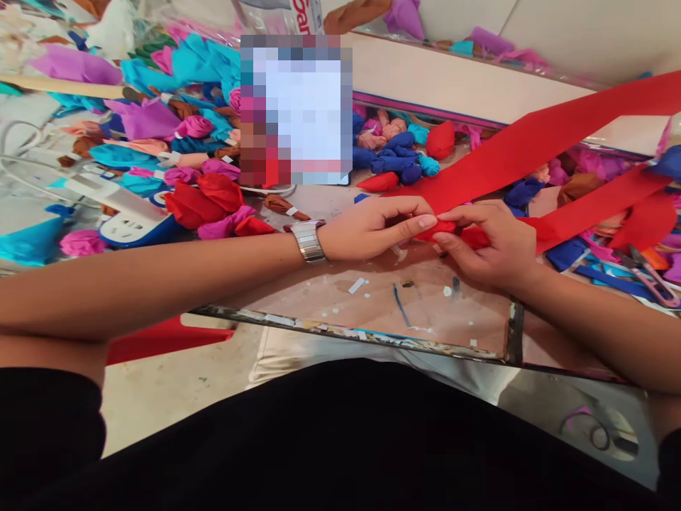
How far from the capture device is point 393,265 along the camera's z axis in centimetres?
27.5

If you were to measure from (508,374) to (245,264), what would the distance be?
1.842 feet

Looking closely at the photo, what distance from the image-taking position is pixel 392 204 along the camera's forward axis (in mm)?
211

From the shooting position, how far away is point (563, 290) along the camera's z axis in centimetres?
18.4

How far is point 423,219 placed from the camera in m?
0.196

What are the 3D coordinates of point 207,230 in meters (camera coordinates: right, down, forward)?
(-0.145, -0.038, 0.284)

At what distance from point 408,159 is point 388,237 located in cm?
16.7

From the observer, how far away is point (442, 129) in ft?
0.967

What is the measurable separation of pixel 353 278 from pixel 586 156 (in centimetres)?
42.7

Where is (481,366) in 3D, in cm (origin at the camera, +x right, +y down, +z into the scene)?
(27.9, 29.2, 39.2)

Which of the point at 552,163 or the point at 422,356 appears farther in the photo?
the point at 422,356

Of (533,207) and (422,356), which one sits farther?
(422,356)

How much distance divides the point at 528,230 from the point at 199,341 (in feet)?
3.298

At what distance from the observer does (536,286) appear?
19.3 centimetres

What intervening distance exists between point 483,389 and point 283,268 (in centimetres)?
47.6

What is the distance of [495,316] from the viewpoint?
0.242 metres

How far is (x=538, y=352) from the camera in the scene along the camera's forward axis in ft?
0.739

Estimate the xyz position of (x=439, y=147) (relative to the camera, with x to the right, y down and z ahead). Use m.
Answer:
(0.143, -0.207, 0.301)

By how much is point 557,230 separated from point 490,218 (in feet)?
0.527

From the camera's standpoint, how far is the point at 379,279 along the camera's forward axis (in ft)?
0.886
